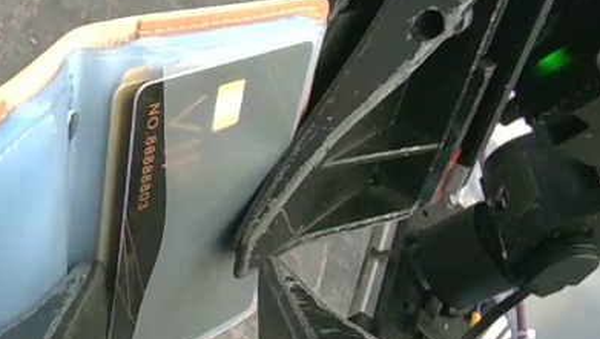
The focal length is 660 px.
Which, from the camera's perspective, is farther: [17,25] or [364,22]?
[17,25]

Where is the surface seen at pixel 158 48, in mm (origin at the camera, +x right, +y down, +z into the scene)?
(-27, -23, 124)

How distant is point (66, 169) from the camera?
0.385 feet

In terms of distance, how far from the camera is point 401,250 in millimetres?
488

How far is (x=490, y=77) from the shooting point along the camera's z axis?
0.700ft

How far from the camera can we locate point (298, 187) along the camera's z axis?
177 mm

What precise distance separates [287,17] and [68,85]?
0.193 feet

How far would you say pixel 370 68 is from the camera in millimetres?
179

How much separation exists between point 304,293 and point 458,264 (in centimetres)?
36.3

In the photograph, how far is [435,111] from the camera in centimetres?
20.9

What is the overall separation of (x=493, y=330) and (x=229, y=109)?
434mm

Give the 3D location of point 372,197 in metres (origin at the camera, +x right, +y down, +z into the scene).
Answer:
(0.021, 0.009, 0.211)

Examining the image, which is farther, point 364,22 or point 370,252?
point 370,252

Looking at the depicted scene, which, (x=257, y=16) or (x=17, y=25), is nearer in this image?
(x=257, y=16)

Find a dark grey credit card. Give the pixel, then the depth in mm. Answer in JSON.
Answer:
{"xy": [210, 189], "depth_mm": 153}

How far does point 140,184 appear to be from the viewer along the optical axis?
0.133 meters

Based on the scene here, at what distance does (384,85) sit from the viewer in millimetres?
177

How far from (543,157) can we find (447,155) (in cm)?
23.0
